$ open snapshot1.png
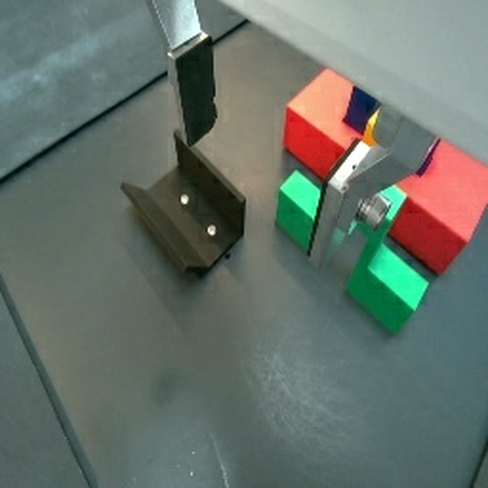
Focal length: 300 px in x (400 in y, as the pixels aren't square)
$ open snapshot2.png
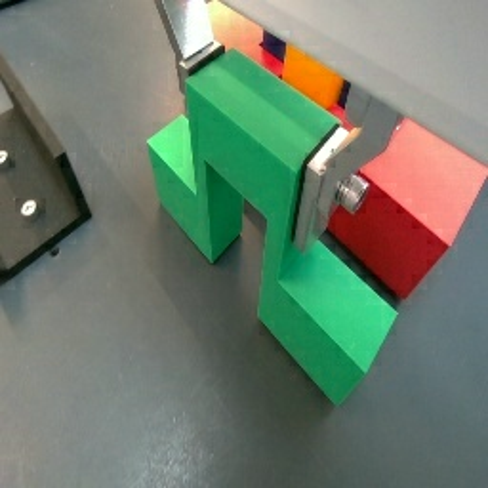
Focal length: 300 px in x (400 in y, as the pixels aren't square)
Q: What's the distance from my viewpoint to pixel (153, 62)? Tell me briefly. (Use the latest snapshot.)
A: Maybe 304 mm.
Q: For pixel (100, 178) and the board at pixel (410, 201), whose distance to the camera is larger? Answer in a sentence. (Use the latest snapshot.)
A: Pixel (100, 178) is further.
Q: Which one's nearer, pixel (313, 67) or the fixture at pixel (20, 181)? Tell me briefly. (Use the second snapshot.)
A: Looks like pixel (313, 67).
